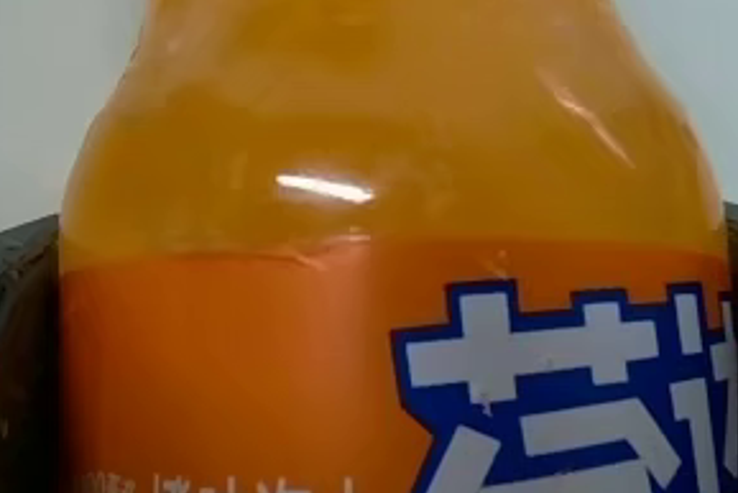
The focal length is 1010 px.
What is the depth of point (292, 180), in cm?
7.1
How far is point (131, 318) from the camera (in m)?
0.073
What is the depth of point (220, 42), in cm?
8.1
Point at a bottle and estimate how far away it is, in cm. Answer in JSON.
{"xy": [376, 174], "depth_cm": 7.0}
